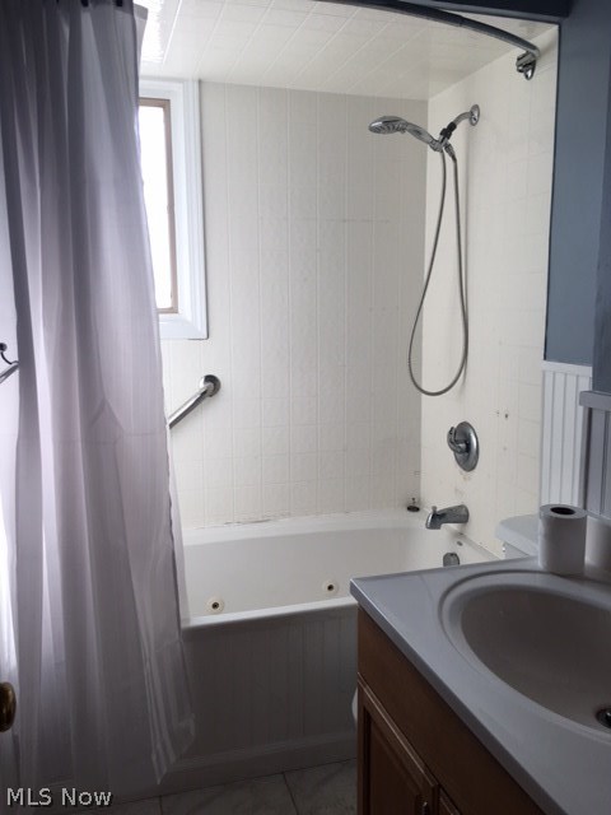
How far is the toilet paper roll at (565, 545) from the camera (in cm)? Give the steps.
Endpoints: (563, 504), (562, 575)
Actual size ≈ 13.2 cm
Size in pixels = √((563 − 562)² + (575 − 504)²) = 71 px
Focal length ≈ 680 px
Depth = focal length × actual size / size in pixels = 680 × 13.2 / 71 = 126.4 cm
